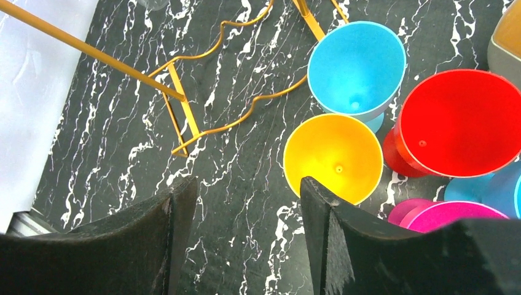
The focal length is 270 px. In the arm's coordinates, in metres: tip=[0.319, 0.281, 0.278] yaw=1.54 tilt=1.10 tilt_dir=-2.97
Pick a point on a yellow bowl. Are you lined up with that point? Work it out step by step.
Yellow bowl: pixel (333, 150)
Where the gripper would land if lowered straight down: (321, 192)
Gap right in the image ≈ 0.032 m
Gap up in the image ≈ 0.043 m
Image right, in the arm's axes = (cos(yaw), sin(yaw)) = (cos(1.54), sin(1.54)) = (0.031, 1.000)
Image up, in the arm's axes = (-sin(yaw), cos(yaw)) = (-1.000, 0.031)
Move = gap right * image right + gap up * image up = 0.032 * (0.031, 1.000) + 0.043 * (-1.000, 0.031) = (-0.042, 0.033) m
Goal = tip + move = (0.319, 0.281) + (-0.042, 0.033) = (0.277, 0.314) m
Distance to move = sqrt((-0.042)^2 + 0.033^2) = 0.053 m
Lined up (within 0.02 m)? 0.053 >= 0.02, so no
